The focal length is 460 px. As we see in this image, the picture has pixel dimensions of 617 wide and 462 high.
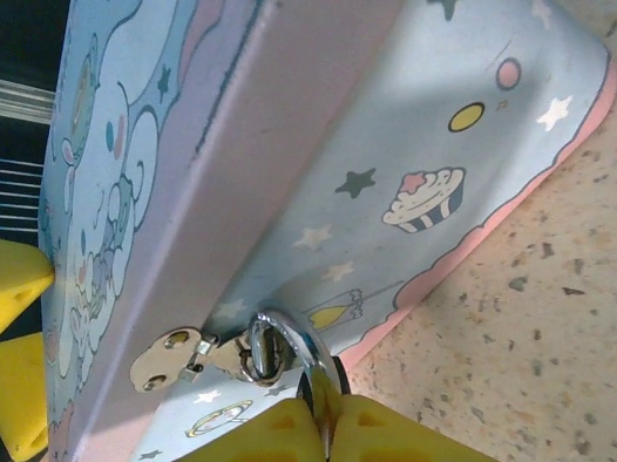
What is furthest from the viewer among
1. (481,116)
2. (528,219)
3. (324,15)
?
(528,219)

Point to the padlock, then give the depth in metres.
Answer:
(284,334), 0.091 metres

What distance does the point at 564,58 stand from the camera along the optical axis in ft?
0.239

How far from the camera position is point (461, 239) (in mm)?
102

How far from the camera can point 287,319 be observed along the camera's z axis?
9.2cm

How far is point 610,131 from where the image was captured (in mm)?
88

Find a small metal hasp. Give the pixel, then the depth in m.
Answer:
(175, 357), 0.093 m

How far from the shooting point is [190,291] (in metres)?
0.080

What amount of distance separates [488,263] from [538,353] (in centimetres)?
2.3

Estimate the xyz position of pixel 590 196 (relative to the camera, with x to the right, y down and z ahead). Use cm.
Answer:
(5.6, -0.7, 9.0)

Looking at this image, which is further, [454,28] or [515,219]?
[515,219]

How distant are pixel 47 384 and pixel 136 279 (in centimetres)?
10.2

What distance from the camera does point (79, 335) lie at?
116 mm

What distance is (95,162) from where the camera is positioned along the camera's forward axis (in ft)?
0.364

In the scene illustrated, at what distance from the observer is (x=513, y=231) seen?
10.2 centimetres

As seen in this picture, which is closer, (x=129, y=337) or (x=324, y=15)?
(x=324, y=15)

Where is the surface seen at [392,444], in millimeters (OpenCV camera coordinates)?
(13, 34, 70)

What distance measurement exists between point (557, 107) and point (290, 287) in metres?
0.059

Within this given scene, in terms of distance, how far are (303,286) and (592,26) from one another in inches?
3.11
